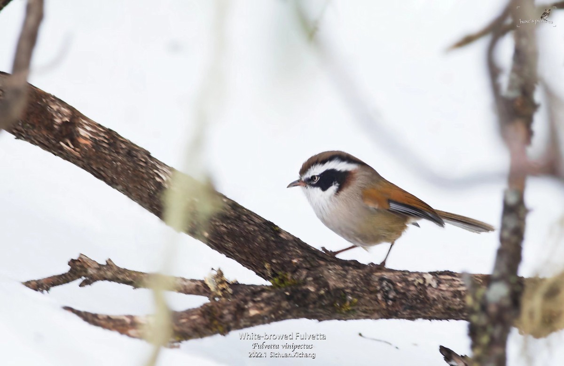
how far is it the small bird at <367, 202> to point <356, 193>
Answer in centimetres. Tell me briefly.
About 0.8 cm, straight-line.

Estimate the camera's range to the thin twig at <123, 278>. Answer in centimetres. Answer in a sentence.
I'd estimate 42.3 cm.

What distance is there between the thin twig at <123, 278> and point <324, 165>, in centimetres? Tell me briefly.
Somewhere around 13.0 cm.

